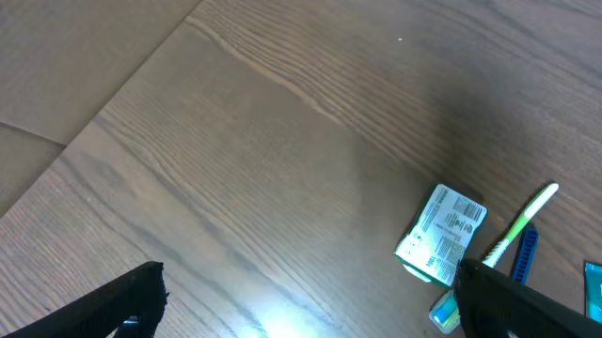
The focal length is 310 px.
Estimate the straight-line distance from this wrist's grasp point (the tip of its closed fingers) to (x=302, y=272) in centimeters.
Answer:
25.0

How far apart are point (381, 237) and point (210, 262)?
19.5cm

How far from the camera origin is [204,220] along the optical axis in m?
0.365

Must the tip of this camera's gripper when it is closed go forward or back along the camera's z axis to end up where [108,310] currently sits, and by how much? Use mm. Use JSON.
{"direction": "back", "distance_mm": 26}

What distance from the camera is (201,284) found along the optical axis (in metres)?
0.345

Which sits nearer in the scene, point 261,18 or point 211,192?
point 211,192

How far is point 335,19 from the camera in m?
0.417

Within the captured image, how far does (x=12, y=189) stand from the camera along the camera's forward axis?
404 mm

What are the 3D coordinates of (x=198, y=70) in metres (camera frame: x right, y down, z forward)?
(-0.147, -0.138, 0.425)

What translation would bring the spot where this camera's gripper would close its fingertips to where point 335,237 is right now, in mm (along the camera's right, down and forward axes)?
(36, 41, 243)

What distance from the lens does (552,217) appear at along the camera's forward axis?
31.2 cm

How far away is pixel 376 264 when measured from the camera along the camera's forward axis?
12.76 inches

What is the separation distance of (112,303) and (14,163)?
1.506 ft

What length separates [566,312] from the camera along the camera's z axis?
2.40 inches

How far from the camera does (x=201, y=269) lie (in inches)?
13.74

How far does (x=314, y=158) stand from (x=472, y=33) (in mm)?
256

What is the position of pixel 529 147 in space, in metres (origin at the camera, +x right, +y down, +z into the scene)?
(0.250, -0.024, 0.335)

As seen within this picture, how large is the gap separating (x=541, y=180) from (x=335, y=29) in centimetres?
30.6

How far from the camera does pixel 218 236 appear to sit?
1.171ft

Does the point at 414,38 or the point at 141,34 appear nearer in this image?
the point at 414,38

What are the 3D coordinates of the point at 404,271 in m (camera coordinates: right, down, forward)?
(0.106, 0.107, 0.318)

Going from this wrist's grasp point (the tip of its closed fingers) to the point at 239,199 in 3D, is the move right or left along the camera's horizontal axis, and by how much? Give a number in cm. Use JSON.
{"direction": "left", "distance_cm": 7.5}

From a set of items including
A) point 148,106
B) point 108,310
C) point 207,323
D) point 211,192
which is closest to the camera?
point 108,310

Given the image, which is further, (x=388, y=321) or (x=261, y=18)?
(x=261, y=18)

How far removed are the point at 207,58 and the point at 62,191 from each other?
26.4cm

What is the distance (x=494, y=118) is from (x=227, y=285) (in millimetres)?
359

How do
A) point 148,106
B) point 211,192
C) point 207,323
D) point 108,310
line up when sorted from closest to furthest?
1. point 108,310
2. point 207,323
3. point 211,192
4. point 148,106
